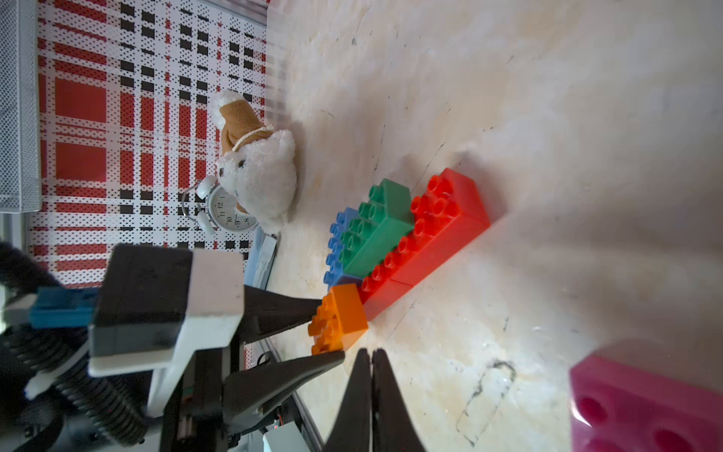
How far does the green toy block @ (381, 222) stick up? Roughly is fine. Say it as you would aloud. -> four centimetres
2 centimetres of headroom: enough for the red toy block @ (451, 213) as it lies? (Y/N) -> N
